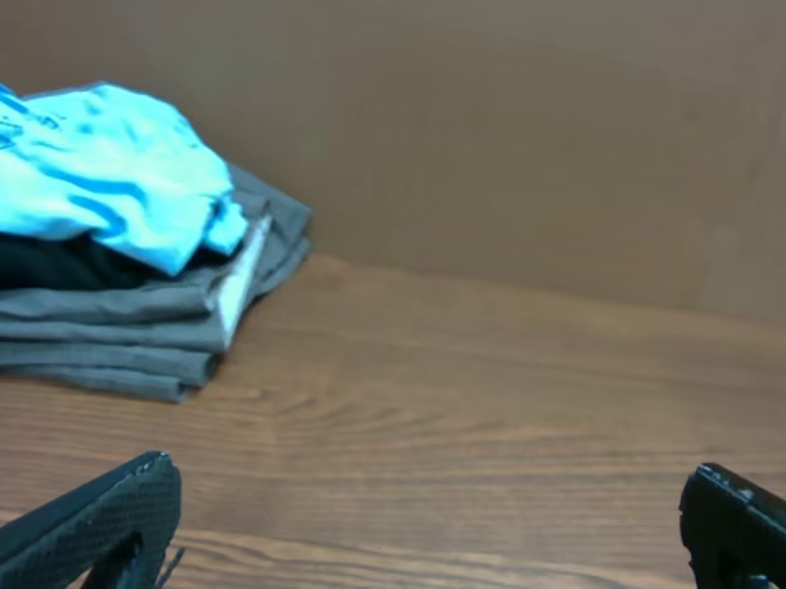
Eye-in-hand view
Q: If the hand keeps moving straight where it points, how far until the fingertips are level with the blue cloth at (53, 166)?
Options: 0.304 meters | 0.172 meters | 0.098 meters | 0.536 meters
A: 0.304 meters
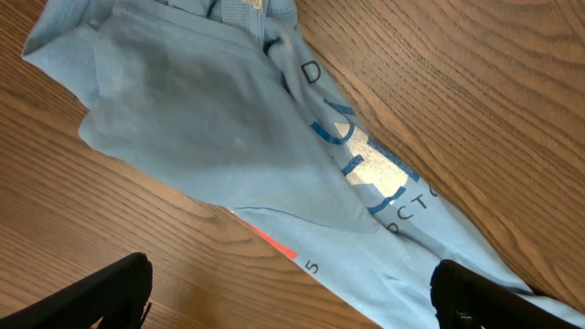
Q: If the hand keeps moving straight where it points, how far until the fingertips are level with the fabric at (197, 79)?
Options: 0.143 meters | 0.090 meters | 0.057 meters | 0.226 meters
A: 0.143 meters
